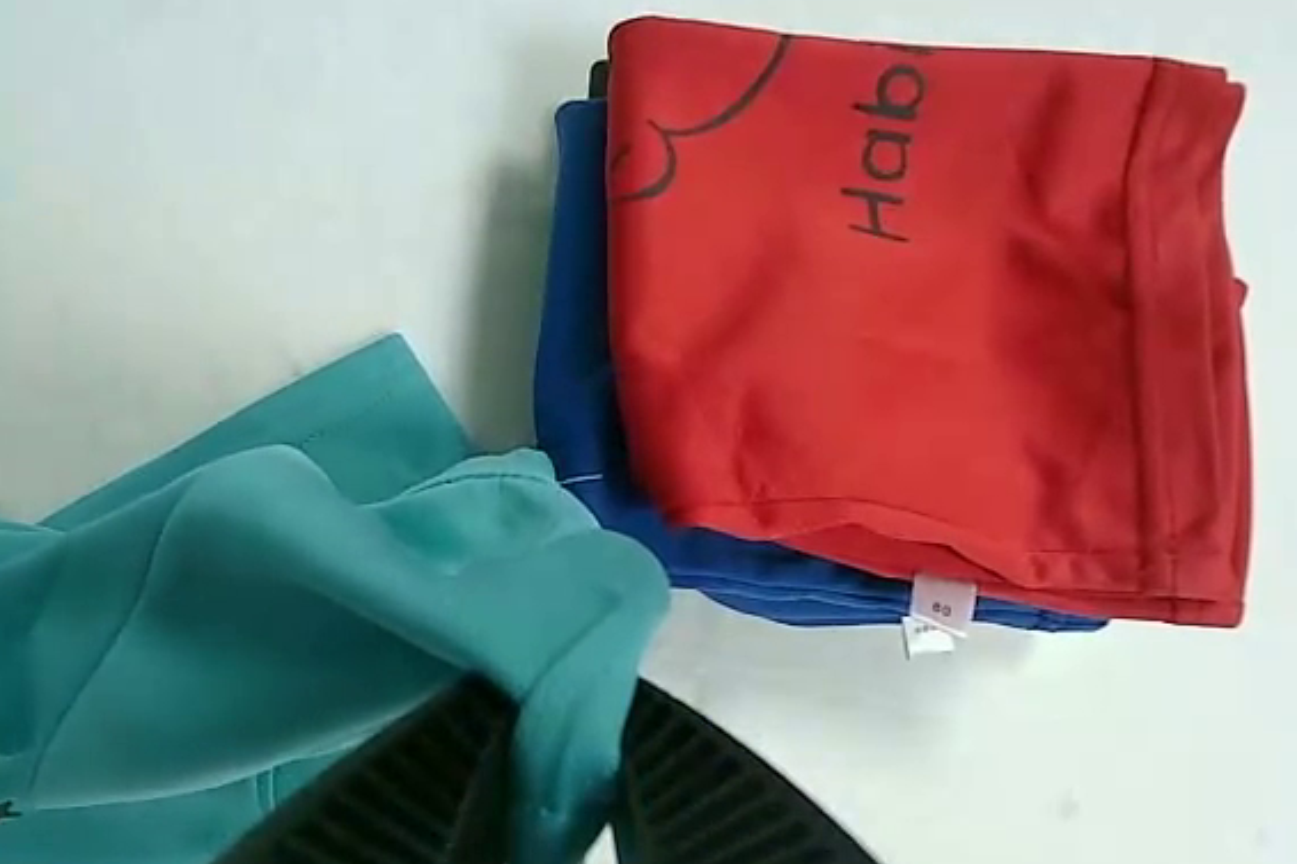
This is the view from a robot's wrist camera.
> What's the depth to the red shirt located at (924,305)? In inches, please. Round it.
10in
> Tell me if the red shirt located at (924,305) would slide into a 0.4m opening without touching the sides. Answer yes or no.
yes
